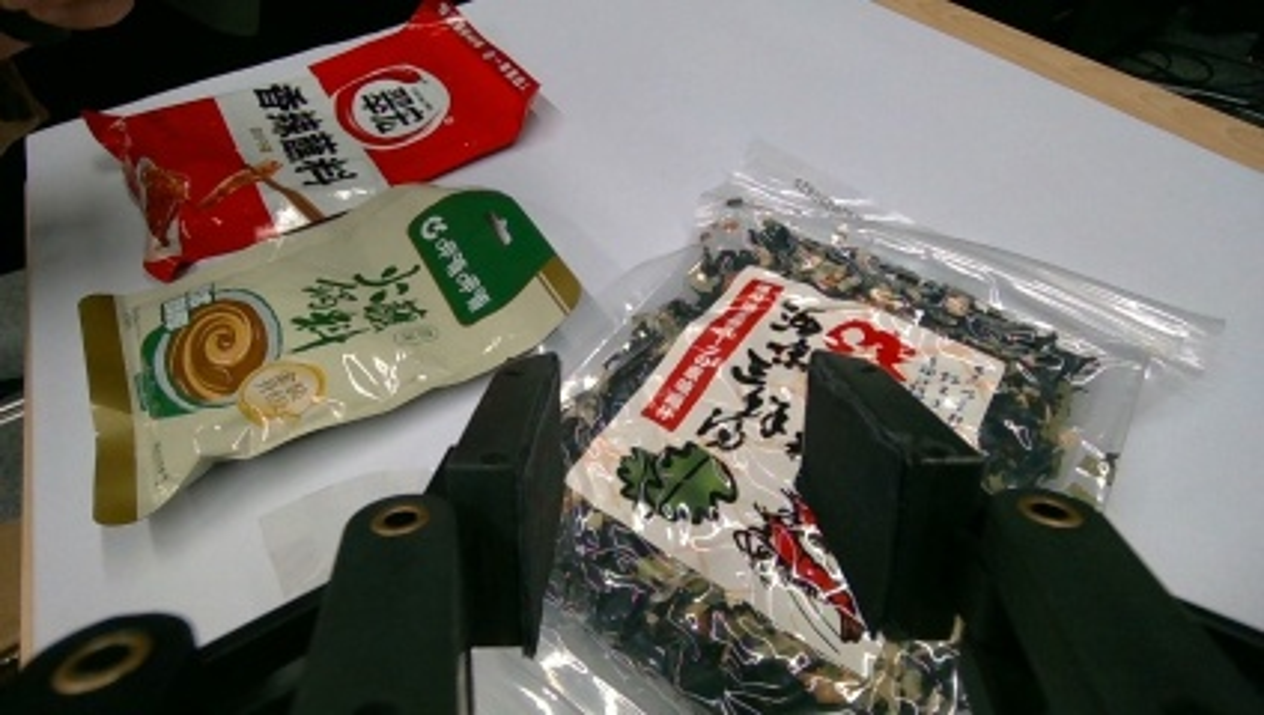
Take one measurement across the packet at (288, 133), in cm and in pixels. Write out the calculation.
Physical span ≈ 20.9 cm
Edge pixels: (133, 194), (499, 51)
Span in pixels = √((499 - 133)² + (194 - 51)²) = 393 px
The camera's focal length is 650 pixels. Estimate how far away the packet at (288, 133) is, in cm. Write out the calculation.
Depth = focal length · physical span / span in pixels = 650 · 20.9 / 393 = 34.6 cm
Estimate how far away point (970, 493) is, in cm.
7.1
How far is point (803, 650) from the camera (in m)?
0.17
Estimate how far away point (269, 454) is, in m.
0.24
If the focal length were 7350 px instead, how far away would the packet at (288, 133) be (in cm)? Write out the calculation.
Depth = focal length · physical span / span in pixels = 7350 · 20.9 / 393 = 390.9 cm
